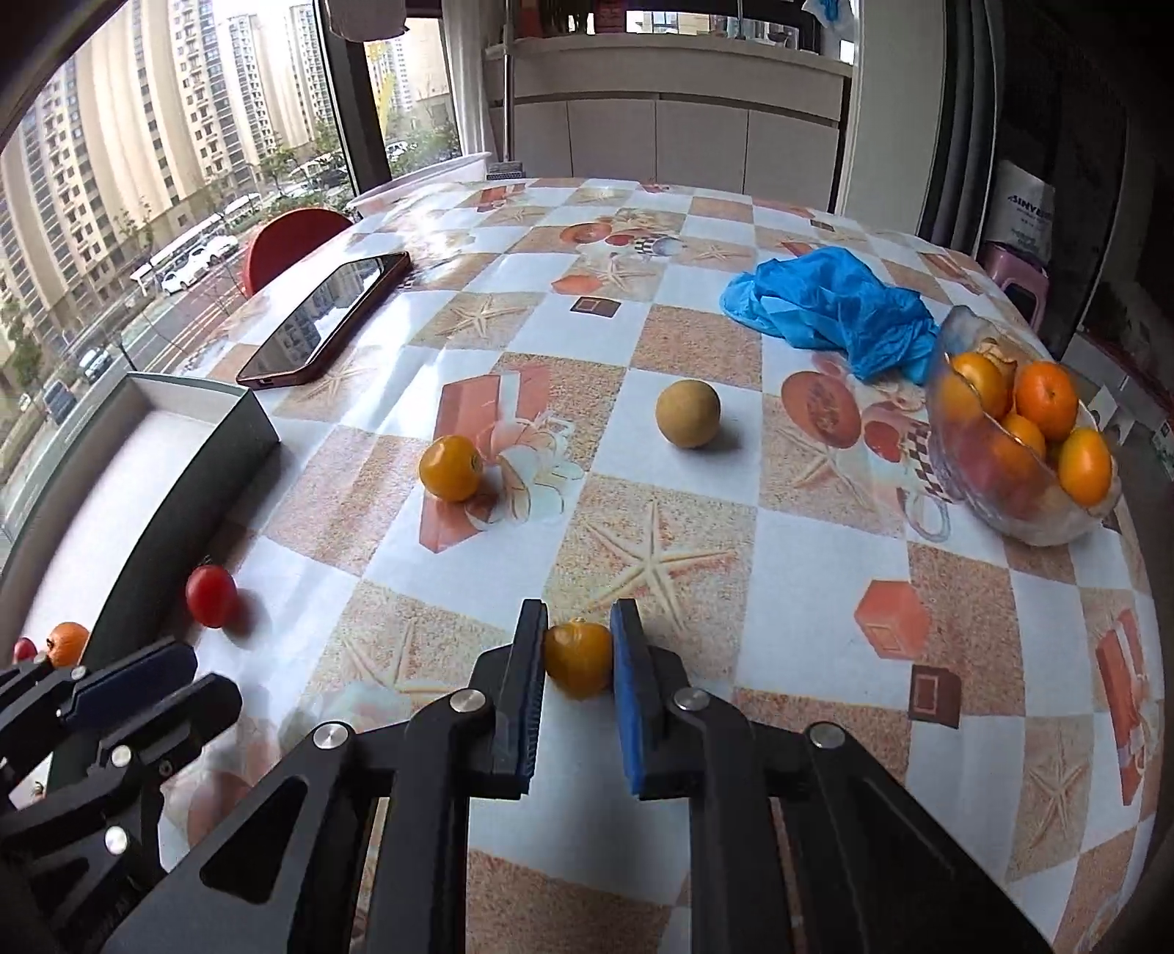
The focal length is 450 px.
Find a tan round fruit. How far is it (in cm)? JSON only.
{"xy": [688, 413], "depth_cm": 15.7}
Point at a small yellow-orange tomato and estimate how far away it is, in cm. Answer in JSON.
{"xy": [578, 657], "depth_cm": 10.9}
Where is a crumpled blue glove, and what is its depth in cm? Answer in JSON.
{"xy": [830, 309], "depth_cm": 19.3}
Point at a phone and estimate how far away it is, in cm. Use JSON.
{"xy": [327, 320], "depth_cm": 25.3}
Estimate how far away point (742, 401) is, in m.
0.187
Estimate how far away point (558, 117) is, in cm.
106.3
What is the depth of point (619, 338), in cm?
22.0
